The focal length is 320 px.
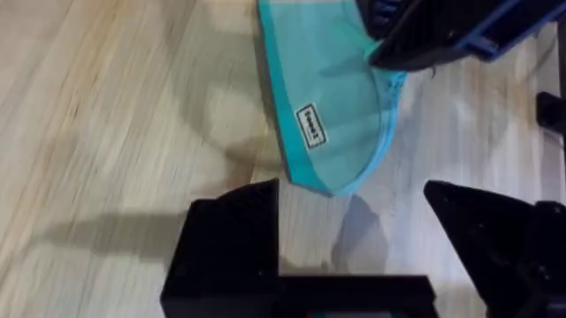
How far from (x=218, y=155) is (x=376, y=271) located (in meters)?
0.172

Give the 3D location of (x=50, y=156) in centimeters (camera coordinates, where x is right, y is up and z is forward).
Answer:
(-17.1, 0.4, 24.0)

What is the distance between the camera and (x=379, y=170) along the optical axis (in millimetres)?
311

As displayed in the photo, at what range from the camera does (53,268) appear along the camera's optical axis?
224 mm

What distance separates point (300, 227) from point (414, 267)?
115 millimetres

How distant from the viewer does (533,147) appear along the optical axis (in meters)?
0.373

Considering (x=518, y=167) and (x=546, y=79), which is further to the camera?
(x=546, y=79)

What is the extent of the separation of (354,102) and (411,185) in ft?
0.440

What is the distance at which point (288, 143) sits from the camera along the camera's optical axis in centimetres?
27.1

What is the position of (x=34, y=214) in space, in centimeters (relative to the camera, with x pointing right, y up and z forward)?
(-17.5, -3.7, 22.9)

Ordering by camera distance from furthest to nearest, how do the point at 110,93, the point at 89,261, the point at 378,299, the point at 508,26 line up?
the point at 110,93 > the point at 89,261 > the point at 508,26 > the point at 378,299

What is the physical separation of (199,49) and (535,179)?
1.267 ft

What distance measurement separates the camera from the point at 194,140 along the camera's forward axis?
27.1cm

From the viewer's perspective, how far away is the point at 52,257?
225 millimetres

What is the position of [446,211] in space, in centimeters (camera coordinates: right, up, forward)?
(9.3, -2.8, 18.1)

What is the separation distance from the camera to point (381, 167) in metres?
0.313

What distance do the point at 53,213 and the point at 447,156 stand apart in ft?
1.172

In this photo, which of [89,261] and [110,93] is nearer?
[89,261]

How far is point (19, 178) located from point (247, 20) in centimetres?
23.0

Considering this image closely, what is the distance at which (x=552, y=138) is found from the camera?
1.262 feet

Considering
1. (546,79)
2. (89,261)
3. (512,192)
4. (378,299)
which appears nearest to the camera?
(378,299)

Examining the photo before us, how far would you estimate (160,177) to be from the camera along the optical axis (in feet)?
0.843

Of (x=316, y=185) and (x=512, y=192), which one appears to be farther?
(x=512, y=192)
